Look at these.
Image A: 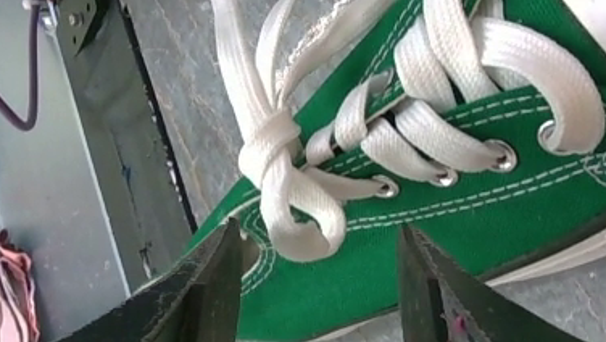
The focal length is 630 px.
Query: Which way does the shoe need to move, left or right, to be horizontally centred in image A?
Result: left
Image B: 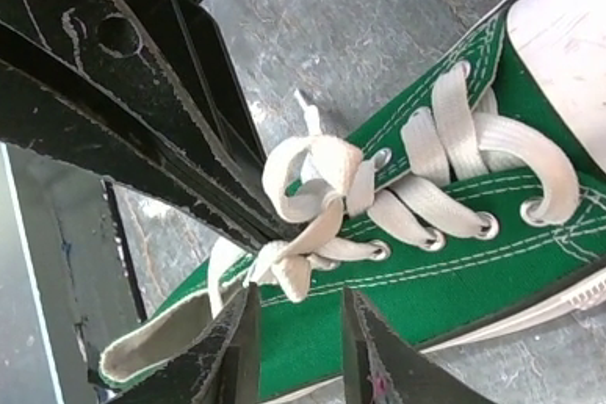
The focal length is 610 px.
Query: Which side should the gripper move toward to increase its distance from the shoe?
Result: left
